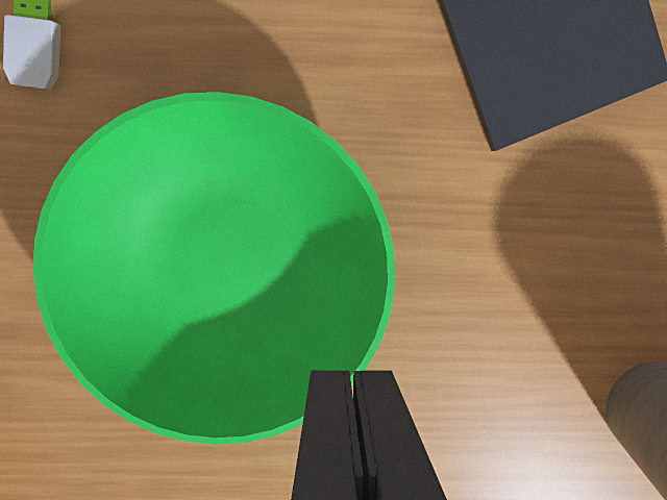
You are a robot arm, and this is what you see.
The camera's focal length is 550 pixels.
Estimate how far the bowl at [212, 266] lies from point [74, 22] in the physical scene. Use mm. ~119 mm
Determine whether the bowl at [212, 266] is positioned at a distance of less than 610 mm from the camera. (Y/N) Y
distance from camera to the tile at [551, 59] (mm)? ~238 mm
